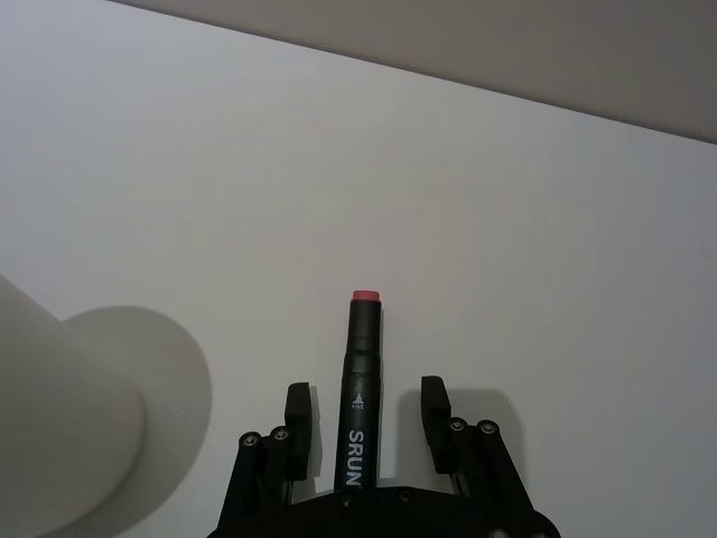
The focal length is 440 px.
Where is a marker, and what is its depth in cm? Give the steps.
Position in the image: (356, 451)
Opposite edges: (342, 389), (380, 392)
Size in the image = √((380 − 342)² + (392 − 389)²) = 38 px
Physical size ≈ 1.4 cm
Distance from the camera = focal length × physical size ÷ size in the image = 440 × 1.4 ÷ 38 = 16.2 cm
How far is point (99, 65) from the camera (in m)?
0.261
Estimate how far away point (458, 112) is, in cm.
23.6
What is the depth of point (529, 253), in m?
0.213
